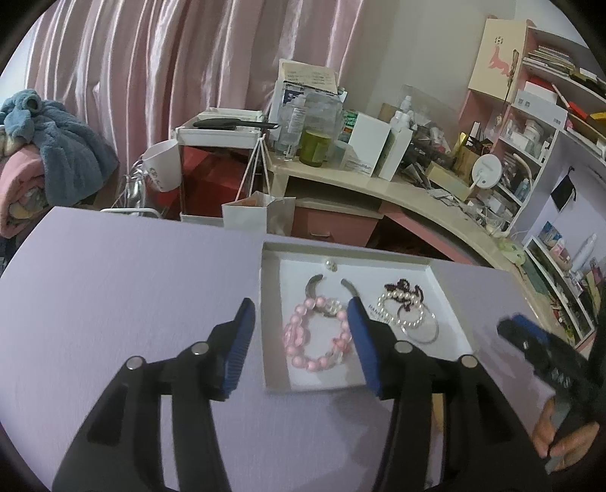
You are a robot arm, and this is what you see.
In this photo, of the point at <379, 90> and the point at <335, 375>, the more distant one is the point at <379, 90>.
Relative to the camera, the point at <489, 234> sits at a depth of 69.2 centimeters.
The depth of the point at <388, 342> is 7.5 centimeters.
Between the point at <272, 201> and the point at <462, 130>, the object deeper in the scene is the point at <462, 130>.
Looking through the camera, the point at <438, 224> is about 71.0 centimeters away.
